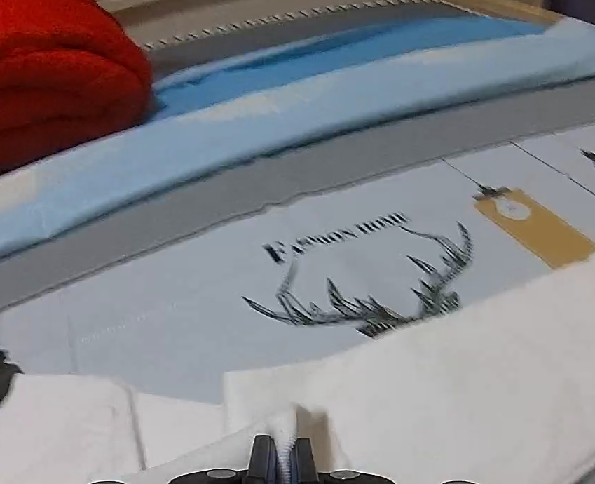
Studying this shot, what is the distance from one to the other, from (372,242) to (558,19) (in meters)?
0.858

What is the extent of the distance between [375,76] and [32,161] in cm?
47.9

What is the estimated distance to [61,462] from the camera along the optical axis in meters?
0.276

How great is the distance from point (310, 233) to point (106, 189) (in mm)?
240

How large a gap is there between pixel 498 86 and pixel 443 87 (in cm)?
8.7

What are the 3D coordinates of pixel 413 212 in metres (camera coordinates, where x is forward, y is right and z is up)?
(0.455, 0.102, 0.028)

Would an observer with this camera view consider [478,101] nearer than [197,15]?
Yes

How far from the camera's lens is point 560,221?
0.425 metres

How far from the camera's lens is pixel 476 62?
711 mm

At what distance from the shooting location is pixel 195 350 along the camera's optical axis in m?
0.345

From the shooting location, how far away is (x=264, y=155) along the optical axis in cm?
57.6

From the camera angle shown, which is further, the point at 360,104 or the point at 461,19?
the point at 461,19

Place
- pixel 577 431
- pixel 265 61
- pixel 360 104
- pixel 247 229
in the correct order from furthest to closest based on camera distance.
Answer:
pixel 265 61 > pixel 360 104 > pixel 247 229 > pixel 577 431

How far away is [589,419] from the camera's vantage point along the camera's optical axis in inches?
10.26

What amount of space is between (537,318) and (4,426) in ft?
1.232

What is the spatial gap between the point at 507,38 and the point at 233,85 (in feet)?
1.508

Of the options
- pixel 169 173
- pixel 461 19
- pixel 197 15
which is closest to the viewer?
pixel 169 173

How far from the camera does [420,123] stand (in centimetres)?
61.2

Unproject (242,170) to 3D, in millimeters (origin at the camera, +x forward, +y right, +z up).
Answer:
(555, -58, 76)

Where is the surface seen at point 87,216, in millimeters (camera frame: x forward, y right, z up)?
(513, -216, 31)

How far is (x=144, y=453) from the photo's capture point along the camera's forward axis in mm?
279

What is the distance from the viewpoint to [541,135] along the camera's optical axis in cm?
57.3

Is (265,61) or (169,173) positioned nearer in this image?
(169,173)
